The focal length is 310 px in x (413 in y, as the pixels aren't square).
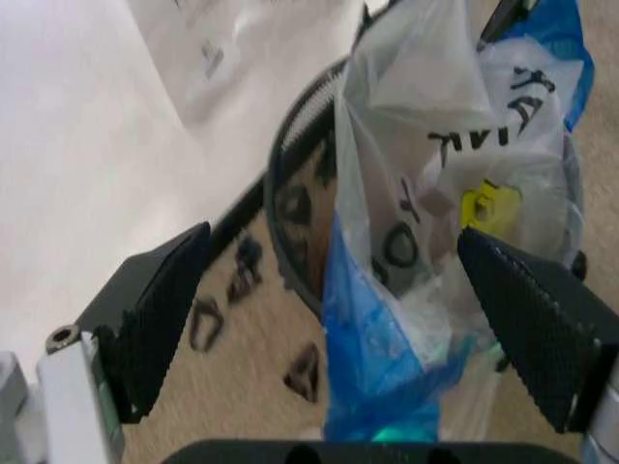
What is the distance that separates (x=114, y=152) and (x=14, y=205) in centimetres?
10.3

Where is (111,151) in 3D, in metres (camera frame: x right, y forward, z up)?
(-0.234, 0.372, 0.074)

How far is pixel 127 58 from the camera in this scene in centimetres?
34.1

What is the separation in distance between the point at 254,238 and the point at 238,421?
0.231 metres

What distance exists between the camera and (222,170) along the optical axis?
50.2 centimetres

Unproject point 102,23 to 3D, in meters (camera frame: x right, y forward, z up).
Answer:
(-0.206, 0.312, 0.158)

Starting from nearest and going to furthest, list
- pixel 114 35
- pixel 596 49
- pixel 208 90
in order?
pixel 114 35 < pixel 208 90 < pixel 596 49

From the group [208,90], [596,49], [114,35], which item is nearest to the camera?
[114,35]

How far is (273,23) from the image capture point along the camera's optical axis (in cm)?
44.3

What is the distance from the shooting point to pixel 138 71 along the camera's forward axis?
35.4 cm

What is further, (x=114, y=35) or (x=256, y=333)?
(x=256, y=333)

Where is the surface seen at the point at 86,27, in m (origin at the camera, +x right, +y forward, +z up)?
(-0.217, 0.305, 0.151)

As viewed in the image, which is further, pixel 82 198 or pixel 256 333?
pixel 256 333

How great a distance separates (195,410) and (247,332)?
11.5cm

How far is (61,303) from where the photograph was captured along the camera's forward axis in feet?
1.351

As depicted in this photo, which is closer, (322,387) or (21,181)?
(21,181)

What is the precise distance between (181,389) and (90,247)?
8.19 inches

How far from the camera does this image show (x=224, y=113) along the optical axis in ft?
1.499

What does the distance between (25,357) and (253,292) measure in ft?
1.018

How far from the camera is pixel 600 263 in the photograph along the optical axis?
45.8cm

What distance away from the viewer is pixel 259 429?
1.487ft

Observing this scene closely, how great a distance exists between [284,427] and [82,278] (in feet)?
1.037

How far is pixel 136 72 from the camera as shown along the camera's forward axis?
13.92 inches
